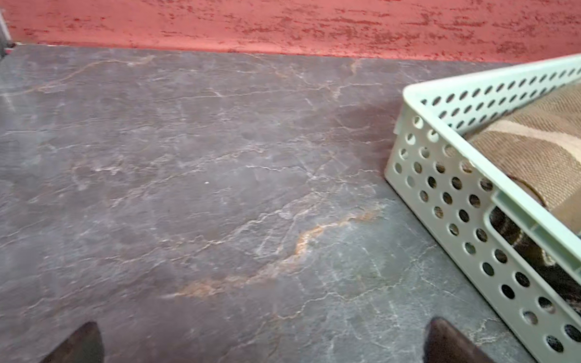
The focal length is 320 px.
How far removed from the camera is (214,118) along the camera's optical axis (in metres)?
0.320

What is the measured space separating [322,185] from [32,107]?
287 mm

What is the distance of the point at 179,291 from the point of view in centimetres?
20.6

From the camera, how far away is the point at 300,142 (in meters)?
0.314

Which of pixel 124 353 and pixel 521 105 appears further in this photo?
pixel 521 105

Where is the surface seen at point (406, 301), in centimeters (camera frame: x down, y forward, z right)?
(7.3, 22.9, 7.5)

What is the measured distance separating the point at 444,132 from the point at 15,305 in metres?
0.280

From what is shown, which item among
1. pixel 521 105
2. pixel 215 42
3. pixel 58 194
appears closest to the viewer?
pixel 58 194

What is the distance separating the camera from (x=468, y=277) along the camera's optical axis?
24.5 cm

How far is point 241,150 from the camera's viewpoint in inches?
11.65

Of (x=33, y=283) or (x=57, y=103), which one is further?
(x=57, y=103)

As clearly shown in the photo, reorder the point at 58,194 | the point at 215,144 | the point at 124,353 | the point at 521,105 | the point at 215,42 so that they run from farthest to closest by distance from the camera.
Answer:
the point at 215,42 → the point at 521,105 → the point at 215,144 → the point at 58,194 → the point at 124,353

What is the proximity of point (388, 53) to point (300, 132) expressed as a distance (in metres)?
0.249

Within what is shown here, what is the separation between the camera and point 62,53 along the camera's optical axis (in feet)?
1.168

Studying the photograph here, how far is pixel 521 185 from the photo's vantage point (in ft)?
0.682

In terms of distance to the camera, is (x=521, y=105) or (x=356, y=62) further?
(x=356, y=62)

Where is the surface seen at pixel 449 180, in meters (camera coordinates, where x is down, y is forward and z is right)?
(-0.002, 0.234, 0.108)

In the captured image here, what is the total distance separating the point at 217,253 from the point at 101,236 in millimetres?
82

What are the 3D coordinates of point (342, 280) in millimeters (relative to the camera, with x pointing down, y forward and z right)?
(62, 231, 34)

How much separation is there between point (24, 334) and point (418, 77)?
453 mm

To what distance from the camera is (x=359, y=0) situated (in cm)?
42.0

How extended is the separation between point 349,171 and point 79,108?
26.9 cm

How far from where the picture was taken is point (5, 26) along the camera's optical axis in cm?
37.2
